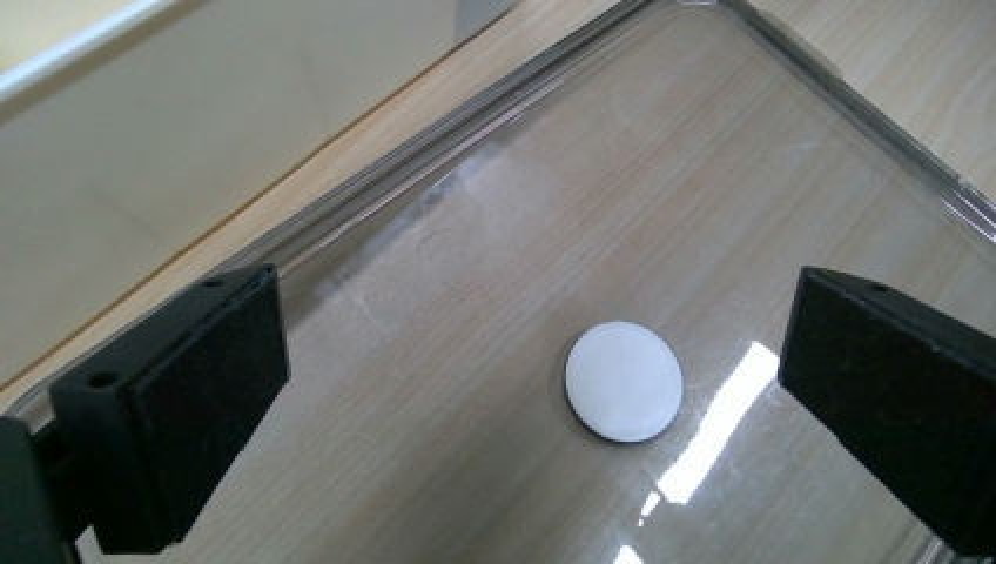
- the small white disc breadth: 1.4 inches
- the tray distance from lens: 7.8 inches
